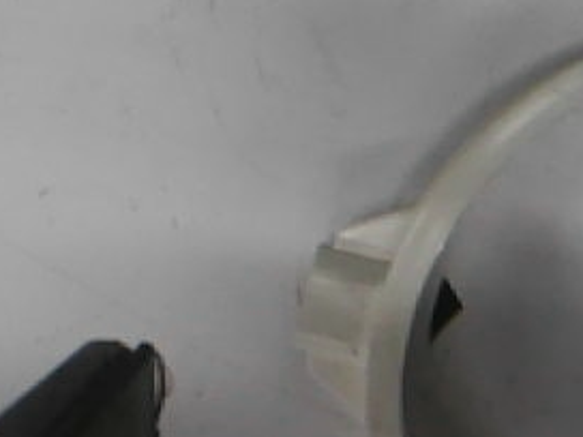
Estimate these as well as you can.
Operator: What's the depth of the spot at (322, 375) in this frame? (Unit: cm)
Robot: 18.4 cm.
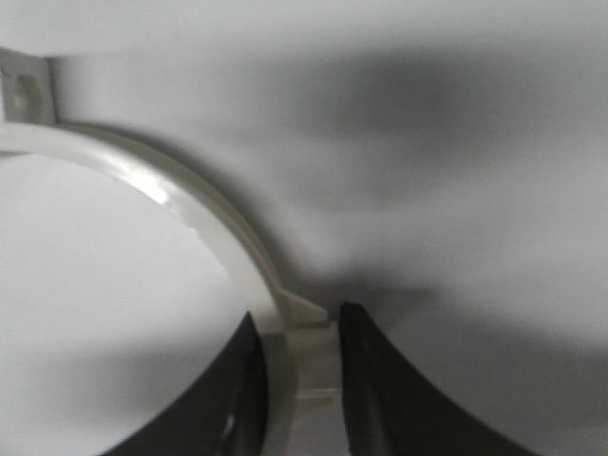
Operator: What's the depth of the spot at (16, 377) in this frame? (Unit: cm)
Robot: 12.1 cm.
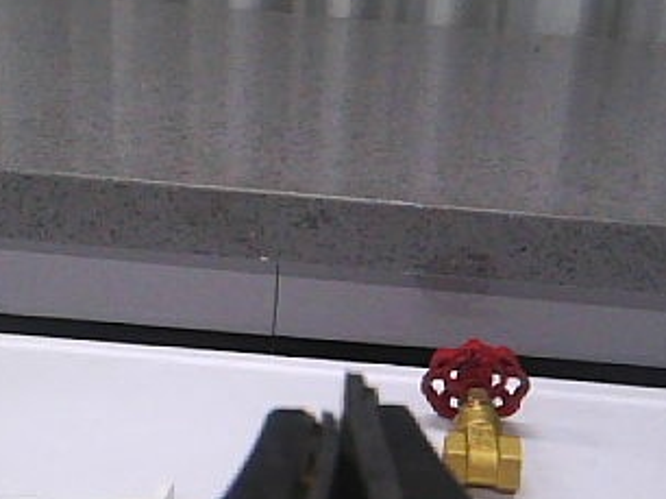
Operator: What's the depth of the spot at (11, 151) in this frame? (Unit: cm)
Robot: 59.6 cm.
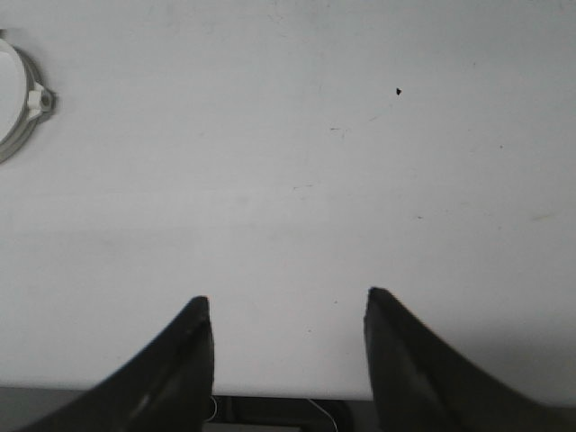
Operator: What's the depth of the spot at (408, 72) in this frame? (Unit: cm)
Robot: 34.9 cm.
